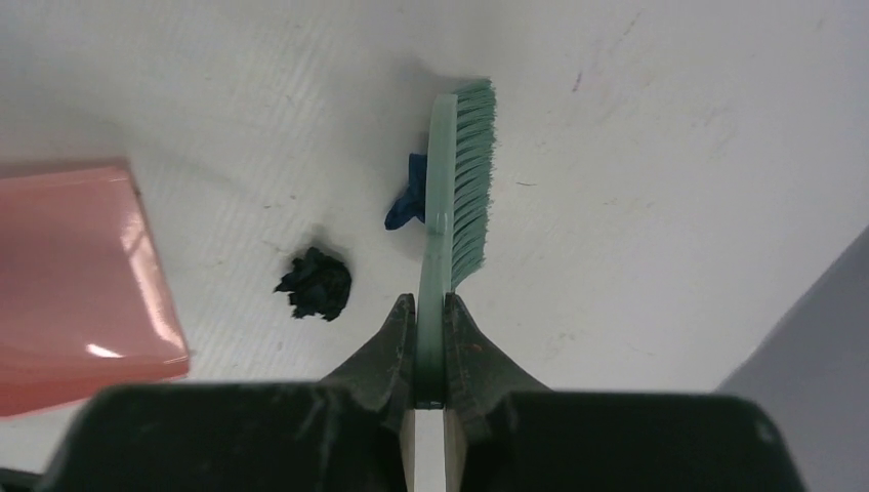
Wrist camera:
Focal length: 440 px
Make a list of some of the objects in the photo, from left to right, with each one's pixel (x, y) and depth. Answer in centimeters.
- black crumpled scrap: [318, 282], 27.4 cm
- dark blue crumpled scrap: [411, 204], 27.5 cm

